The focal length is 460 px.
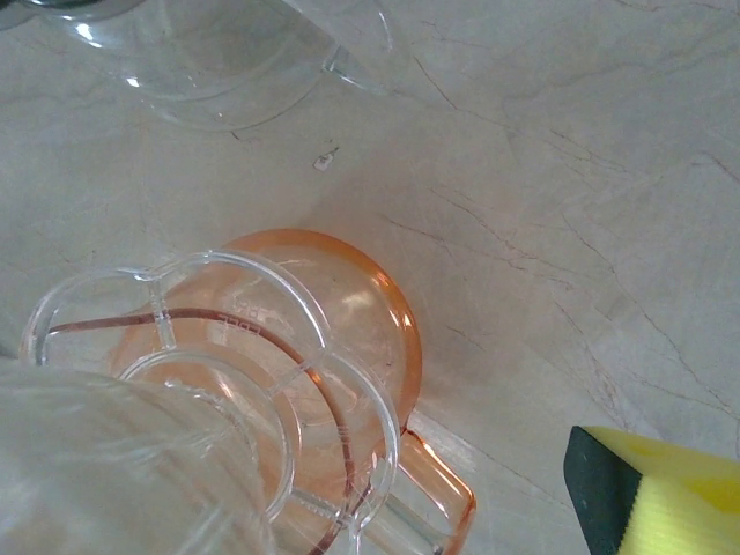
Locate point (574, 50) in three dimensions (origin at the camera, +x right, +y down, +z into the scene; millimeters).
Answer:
(76, -83, 163)

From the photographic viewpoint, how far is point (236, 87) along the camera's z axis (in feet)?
0.602

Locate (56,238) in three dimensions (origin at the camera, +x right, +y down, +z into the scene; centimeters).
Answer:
(-14.1, -1.8, 20.6)

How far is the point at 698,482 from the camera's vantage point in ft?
0.222

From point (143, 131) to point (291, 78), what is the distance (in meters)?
0.068

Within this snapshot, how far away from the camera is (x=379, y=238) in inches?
7.27

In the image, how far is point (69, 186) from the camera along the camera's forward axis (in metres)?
0.201

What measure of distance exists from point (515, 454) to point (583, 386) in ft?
0.133

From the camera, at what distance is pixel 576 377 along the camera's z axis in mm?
182

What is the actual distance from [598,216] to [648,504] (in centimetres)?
12.7

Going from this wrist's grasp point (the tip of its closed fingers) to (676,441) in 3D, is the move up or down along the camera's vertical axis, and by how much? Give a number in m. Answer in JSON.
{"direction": "down", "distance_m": 0.030}

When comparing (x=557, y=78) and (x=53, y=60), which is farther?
(x=53, y=60)

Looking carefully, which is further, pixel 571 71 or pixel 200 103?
pixel 200 103

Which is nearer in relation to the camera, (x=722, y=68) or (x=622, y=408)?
(x=722, y=68)

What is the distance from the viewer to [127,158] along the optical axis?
0.195 metres

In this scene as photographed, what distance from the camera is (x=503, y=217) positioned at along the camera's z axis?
0.176 meters

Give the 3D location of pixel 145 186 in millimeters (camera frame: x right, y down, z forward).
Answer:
(-95, -40, 196)

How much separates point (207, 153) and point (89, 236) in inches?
2.70

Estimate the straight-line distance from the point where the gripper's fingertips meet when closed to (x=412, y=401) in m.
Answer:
0.102

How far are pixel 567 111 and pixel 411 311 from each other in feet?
0.315

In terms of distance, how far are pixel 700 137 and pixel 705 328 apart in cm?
7.1

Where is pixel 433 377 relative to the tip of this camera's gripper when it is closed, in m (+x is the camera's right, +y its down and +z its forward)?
(0.027, 0.006, 0.098)

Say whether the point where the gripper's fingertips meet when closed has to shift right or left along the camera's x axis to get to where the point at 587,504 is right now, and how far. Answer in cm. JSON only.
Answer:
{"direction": "right", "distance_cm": 4.1}

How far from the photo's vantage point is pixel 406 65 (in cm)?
17.3

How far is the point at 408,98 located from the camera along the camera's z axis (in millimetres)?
175
